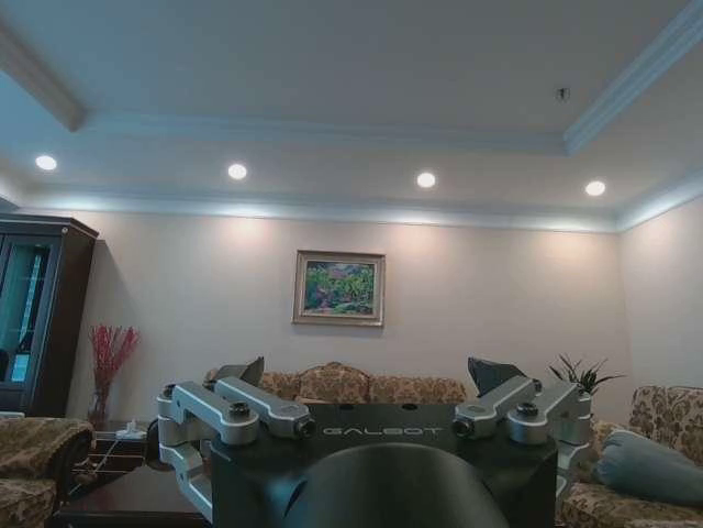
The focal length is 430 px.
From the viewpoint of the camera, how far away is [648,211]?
356.9 cm

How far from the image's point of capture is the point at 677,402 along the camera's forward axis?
7.260 feet

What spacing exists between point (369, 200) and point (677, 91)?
2278mm

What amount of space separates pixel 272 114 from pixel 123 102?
0.965 metres

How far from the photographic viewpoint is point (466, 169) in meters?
3.349

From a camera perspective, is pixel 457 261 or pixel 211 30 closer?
pixel 211 30

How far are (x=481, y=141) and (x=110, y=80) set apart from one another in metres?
2.405

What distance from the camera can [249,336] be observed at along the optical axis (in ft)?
11.798

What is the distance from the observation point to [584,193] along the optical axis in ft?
12.013

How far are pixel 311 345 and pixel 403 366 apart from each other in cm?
78.9

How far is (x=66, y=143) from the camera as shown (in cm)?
312.9

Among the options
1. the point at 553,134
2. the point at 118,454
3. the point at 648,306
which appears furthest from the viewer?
the point at 648,306

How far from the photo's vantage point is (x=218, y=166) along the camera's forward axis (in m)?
3.408

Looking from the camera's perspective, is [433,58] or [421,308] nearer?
[433,58]

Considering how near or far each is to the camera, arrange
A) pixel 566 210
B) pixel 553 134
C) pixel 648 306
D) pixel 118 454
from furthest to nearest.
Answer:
pixel 566 210 > pixel 648 306 > pixel 553 134 > pixel 118 454

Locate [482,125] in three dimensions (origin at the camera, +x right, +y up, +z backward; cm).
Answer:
(92.5, 94.9, -291.0)

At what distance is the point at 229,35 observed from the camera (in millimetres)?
2183

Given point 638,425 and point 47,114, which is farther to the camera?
point 47,114

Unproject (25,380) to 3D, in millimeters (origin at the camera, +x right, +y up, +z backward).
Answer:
(-2323, -829, -3077)

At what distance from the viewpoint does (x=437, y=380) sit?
329.9cm

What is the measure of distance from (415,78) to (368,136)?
57.7cm

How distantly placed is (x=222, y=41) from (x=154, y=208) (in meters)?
2.036

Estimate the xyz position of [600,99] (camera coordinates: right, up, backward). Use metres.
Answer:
(1.537, 1.006, -2.579)
